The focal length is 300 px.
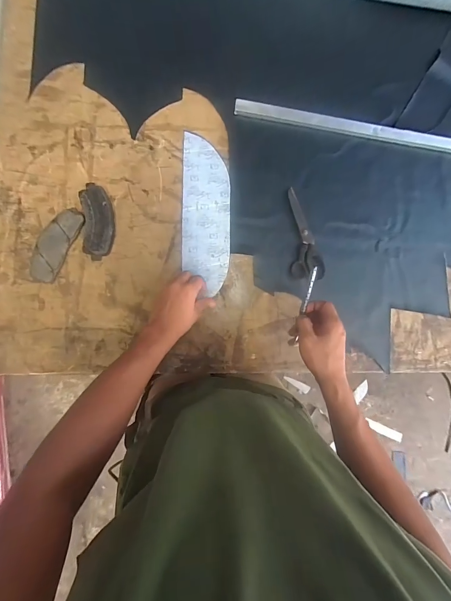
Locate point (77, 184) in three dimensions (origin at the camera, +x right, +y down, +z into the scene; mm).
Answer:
(-287, -224, 577)

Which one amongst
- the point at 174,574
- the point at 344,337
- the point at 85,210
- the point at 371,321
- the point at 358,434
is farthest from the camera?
the point at 371,321

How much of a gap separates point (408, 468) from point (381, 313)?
133.8 cm

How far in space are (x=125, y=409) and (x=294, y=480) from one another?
22.6 cm

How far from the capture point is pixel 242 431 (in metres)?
0.341

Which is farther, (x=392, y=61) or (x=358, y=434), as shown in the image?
(x=392, y=61)

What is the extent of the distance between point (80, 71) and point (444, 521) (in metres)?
2.330

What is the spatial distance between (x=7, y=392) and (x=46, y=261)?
1142 mm

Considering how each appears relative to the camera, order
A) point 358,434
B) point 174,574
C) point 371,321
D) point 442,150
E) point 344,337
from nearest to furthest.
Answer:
point 174,574 < point 358,434 < point 344,337 < point 371,321 < point 442,150

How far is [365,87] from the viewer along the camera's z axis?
0.749 m

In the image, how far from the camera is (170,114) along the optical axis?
617 mm

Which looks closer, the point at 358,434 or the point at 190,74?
the point at 358,434

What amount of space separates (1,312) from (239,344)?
0.438m

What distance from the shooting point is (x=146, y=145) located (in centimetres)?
60.4

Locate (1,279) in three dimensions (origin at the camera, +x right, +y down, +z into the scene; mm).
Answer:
(-405, -38, 539)

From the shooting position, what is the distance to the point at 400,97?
0.715 metres

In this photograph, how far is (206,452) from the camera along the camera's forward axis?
293 mm

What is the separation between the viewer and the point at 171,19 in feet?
1.860

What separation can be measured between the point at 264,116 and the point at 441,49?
1.674ft

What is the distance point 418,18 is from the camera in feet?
2.483

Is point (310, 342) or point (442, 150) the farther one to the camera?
point (442, 150)

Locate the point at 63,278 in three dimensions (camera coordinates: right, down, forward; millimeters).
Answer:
(-302, -41, 554)

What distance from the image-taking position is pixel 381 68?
2.468ft
